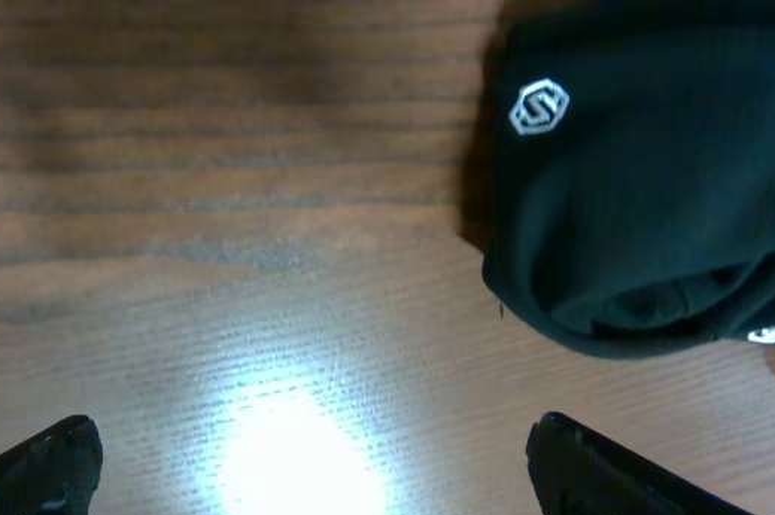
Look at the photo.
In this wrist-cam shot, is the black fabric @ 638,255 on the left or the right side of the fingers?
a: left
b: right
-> b
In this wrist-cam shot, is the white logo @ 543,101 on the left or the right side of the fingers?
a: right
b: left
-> a
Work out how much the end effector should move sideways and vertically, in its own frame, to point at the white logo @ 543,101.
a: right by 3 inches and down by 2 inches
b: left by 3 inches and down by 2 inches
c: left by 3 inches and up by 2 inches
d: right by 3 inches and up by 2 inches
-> d
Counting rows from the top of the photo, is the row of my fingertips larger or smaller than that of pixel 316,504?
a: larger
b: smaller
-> b
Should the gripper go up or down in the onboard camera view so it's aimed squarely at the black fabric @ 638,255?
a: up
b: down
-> a
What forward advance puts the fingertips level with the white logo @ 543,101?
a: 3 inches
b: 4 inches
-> b
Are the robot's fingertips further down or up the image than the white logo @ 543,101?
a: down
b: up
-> a
